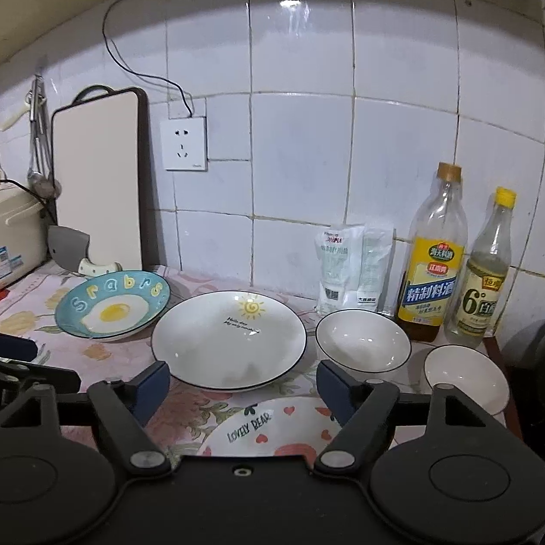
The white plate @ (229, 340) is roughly 199 mm across.
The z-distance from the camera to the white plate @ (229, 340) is 448 mm.
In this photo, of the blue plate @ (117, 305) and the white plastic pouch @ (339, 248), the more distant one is the blue plate.
